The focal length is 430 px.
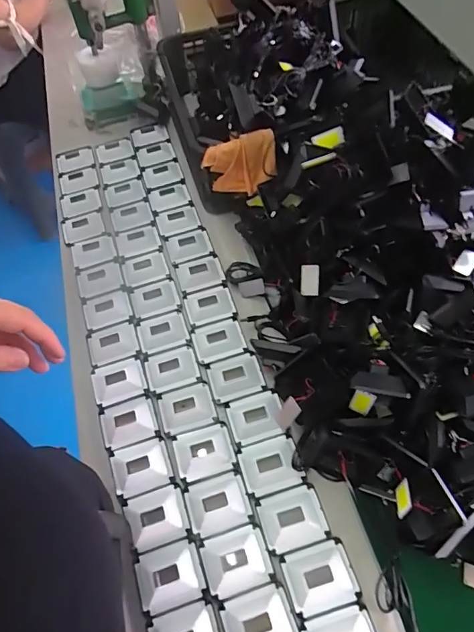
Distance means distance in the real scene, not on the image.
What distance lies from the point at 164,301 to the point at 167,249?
11.6 cm

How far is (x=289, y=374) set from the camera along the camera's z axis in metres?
0.560

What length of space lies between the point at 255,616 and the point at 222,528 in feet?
0.332

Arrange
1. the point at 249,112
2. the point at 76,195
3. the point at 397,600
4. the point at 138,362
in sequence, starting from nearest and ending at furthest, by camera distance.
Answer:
1. the point at 397,600
2. the point at 138,362
3. the point at 249,112
4. the point at 76,195

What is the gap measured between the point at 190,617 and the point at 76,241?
0.638 metres

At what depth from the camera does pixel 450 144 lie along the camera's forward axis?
59.2 centimetres

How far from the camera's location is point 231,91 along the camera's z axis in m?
0.753

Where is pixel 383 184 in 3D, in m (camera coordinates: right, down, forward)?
(0.195, -0.173, 0.584)

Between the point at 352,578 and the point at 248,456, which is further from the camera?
the point at 248,456

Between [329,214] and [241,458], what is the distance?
1.177 feet

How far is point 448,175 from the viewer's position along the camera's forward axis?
1.980 ft

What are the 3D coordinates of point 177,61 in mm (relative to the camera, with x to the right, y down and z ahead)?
(-131, -553, 959)

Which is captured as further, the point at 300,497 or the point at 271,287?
the point at 271,287

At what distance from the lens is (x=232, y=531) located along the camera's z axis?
1.730ft

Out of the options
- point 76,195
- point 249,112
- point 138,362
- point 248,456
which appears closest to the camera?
point 248,456

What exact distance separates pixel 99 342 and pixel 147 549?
1.047ft

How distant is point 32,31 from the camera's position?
1.325 meters

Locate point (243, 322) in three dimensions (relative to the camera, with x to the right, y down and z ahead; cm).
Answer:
(0.9, 1.3, 70.5)

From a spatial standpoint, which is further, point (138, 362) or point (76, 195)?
point (76, 195)

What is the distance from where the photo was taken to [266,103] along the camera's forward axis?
75.0cm

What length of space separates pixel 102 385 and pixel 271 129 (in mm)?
502

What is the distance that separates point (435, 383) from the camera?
53.9cm

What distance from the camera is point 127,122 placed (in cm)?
100.6
